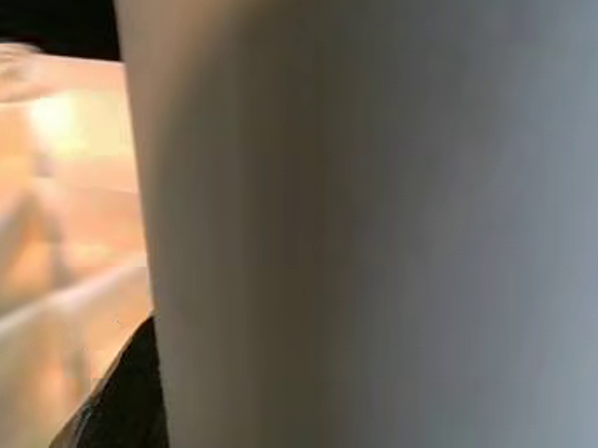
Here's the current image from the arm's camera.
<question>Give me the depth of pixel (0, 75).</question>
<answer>17.0 inches</answer>
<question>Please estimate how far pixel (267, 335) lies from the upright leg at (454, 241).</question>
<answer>0.6 inches</answer>
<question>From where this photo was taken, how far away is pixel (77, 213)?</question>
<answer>12.7 inches</answer>
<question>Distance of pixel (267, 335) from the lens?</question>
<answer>2.1 inches</answer>
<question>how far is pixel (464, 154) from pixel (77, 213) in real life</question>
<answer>11.7 inches</answer>
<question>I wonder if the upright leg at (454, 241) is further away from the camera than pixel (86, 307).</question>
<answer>no</answer>
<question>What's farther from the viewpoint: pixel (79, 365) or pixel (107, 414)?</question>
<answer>pixel (79, 365)</answer>
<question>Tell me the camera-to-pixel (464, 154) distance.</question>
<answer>1.9 inches</answer>
